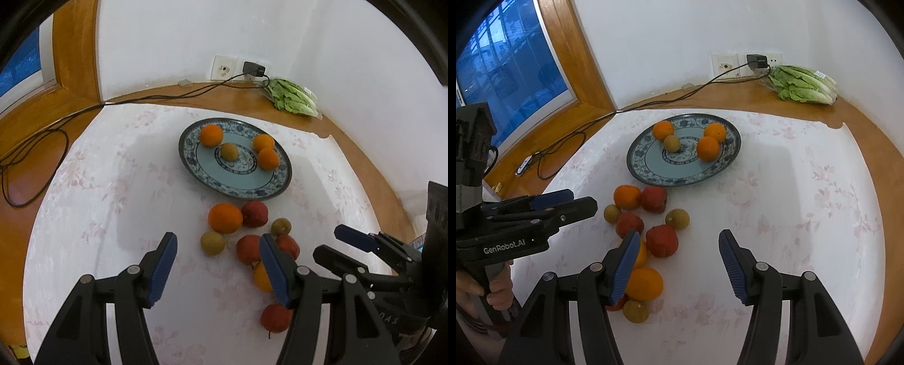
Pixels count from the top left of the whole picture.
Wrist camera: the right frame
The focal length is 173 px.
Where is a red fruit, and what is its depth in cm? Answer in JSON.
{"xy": [662, 240], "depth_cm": 15.6}
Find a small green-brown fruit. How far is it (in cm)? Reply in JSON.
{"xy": [677, 219], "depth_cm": 17.5}
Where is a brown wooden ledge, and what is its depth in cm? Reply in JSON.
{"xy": [749, 98], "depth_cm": 36.2}
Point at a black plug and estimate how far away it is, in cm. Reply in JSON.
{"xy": [757, 60], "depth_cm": 35.7}
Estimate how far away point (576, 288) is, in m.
0.06
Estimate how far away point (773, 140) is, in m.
0.24
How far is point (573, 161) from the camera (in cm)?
33.7
